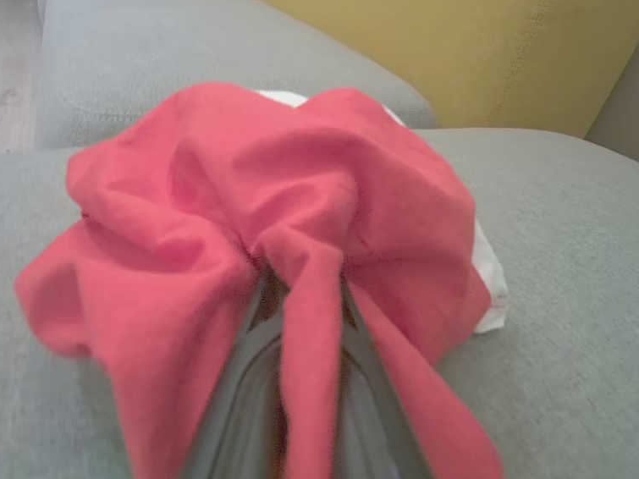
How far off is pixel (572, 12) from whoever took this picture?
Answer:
0.588 m
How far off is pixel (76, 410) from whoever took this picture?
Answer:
0.126 m
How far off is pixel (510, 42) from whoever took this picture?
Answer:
0.619 m
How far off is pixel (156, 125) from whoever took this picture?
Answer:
0.129 m
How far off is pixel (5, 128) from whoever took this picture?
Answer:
1.021 m
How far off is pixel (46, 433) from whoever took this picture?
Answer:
0.119 m
